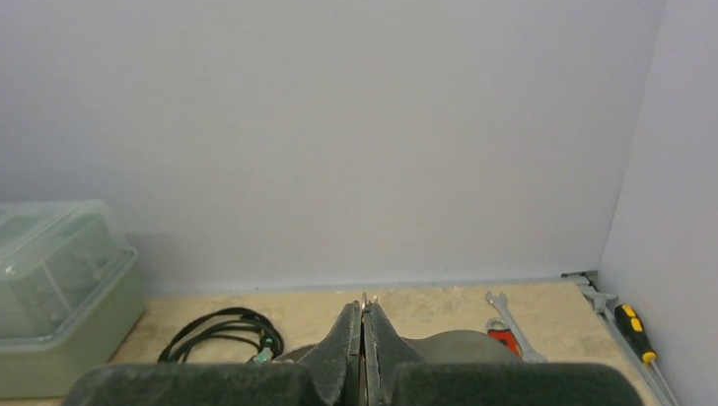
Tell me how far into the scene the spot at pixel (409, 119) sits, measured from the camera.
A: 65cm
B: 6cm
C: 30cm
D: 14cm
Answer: A
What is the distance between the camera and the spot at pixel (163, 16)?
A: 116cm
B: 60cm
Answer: B
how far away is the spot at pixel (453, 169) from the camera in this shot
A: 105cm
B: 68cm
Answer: B
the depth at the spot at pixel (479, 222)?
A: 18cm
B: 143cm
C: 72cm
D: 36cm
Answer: C
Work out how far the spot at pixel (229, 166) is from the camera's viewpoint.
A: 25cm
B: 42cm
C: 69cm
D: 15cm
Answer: C
